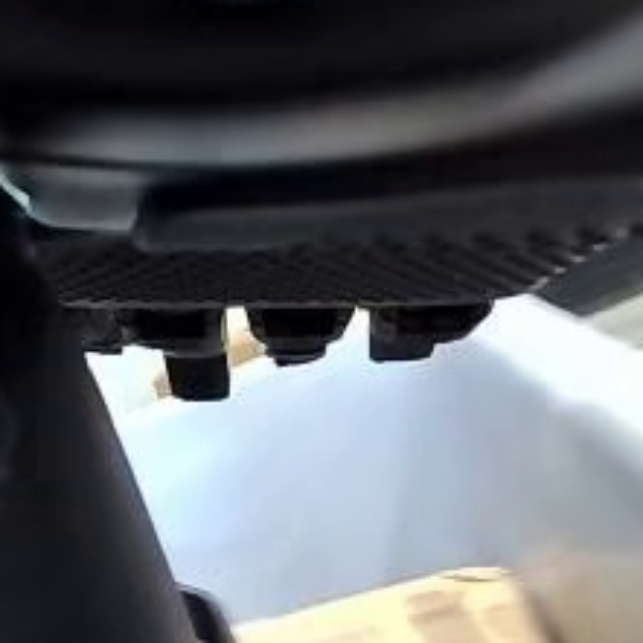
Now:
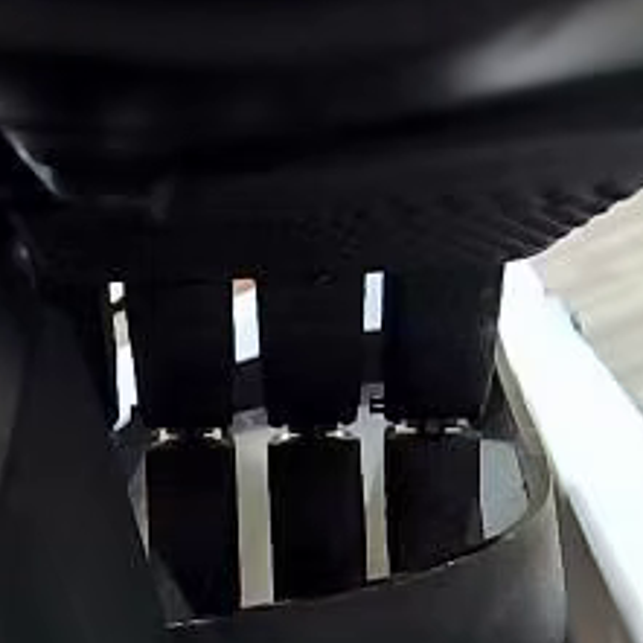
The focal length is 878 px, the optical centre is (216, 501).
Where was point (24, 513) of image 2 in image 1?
on the gripper
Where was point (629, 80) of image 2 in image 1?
on the gripper
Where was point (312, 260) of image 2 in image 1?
on the gripper
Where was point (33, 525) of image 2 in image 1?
on the gripper
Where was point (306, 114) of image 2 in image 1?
on the gripper
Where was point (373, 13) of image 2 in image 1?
on the gripper
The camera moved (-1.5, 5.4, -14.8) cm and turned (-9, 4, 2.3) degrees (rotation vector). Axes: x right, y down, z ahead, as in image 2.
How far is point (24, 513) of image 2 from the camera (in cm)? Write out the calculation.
Same point in image 1: it moves with the camera, so can't triangulate
Depth ~ 6.6 cm
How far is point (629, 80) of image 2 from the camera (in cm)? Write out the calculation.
Same point in image 1: it moves with the camera, so can't triangulate
Depth ~ 5.2 cm
